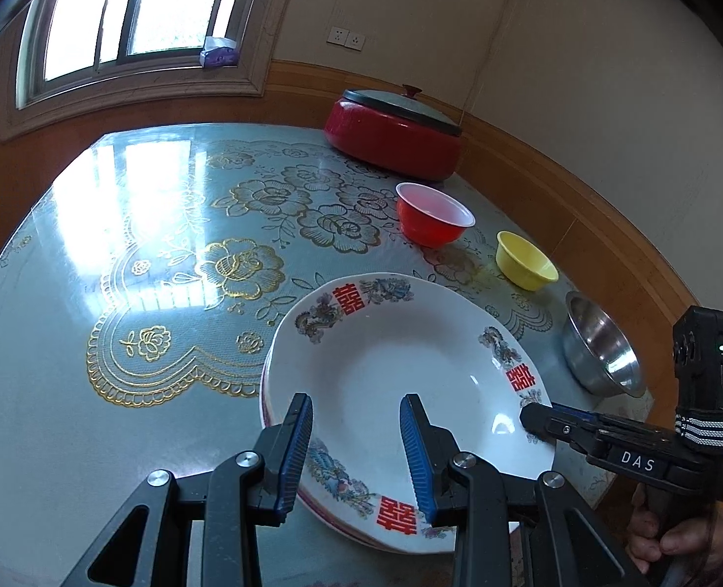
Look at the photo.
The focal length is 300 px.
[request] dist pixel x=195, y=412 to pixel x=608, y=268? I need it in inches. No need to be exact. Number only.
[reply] 54
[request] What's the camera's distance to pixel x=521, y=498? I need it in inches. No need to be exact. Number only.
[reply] 2
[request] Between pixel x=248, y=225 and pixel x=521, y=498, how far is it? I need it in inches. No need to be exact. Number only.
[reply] 14
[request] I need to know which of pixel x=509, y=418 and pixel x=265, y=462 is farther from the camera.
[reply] pixel x=509, y=418
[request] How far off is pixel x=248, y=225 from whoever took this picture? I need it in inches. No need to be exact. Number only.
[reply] 13
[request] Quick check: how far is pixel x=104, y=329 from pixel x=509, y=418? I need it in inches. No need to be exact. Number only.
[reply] 13
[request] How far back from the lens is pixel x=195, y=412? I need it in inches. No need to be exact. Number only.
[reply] 7
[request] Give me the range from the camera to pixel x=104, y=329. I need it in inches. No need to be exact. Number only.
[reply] 7
